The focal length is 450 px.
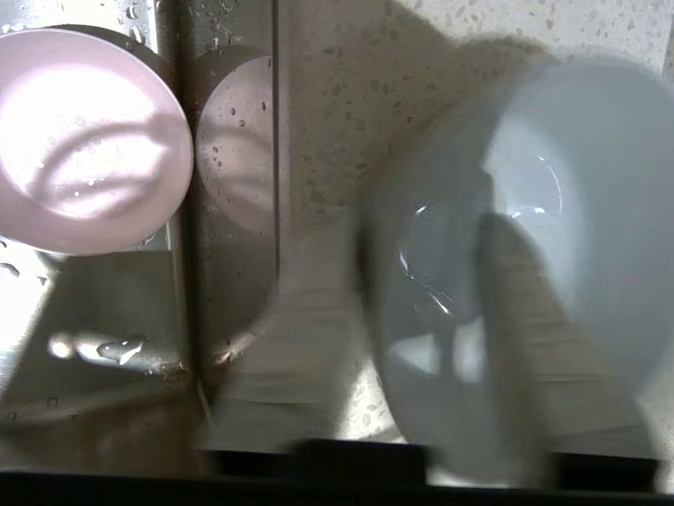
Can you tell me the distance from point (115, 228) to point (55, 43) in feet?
0.374

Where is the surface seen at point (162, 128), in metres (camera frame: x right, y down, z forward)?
(-0.113, -0.081, 0.303)

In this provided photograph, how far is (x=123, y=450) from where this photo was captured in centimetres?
33.3

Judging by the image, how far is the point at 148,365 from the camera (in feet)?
1.144

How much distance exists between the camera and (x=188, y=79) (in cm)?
28.8

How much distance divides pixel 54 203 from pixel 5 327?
8.9 centimetres

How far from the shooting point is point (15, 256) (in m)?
0.307

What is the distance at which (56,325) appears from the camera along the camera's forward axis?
322 mm

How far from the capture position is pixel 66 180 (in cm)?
30.4

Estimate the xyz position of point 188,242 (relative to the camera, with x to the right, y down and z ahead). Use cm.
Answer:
(-10.7, -0.8, 33.6)

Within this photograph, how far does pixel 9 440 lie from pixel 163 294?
13.8 cm

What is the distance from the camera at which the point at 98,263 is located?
32.4 cm

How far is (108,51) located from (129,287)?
0.156 metres

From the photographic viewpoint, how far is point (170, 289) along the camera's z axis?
34.4 centimetres
